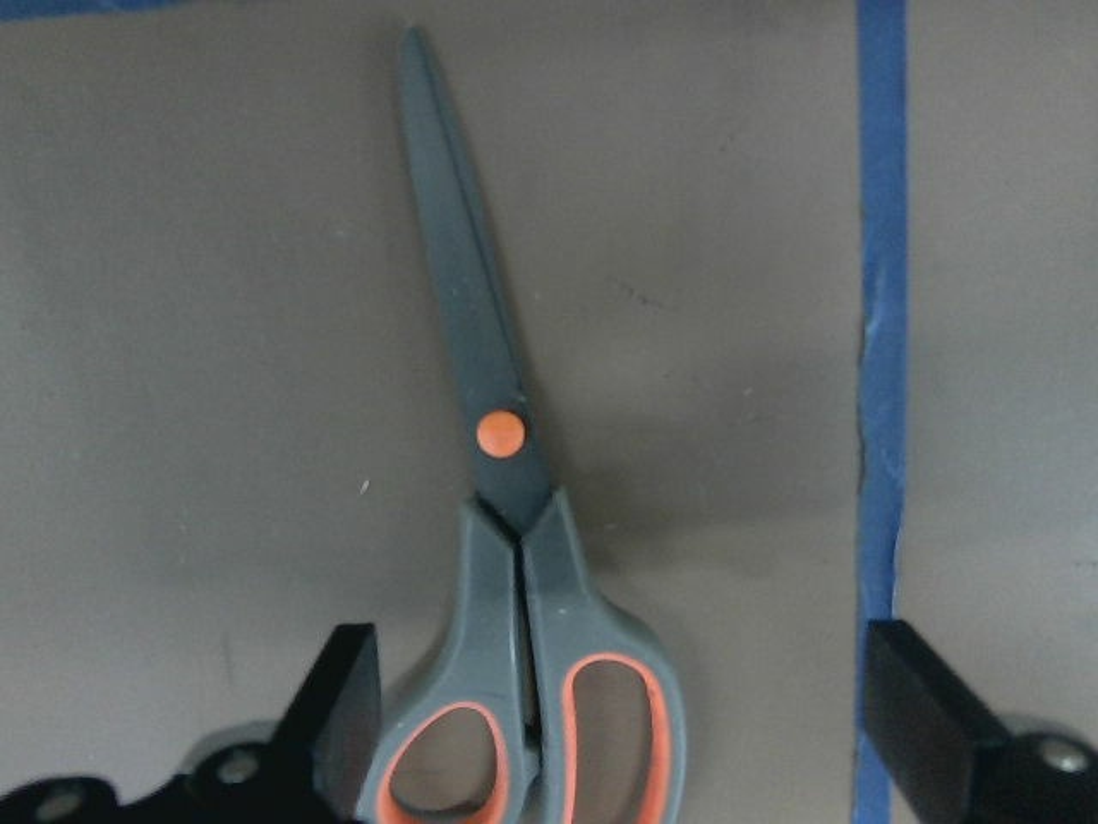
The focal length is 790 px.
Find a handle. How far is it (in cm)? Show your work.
Position in the image: (577, 630)
Endpoints: (536, 663), (664, 653)
Apparent span = √((664 - 536)² + (663 - 653)²) = 128 px
Physical span ≈ 3.0 cm
Depth = focal length × physical span / apparent span = 790 × 3.0 / 128 = 18.5 cm
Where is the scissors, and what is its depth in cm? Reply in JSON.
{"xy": [524, 575], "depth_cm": 17.5}
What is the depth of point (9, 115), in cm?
15.3
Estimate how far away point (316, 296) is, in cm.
16.5
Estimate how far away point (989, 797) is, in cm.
9.3
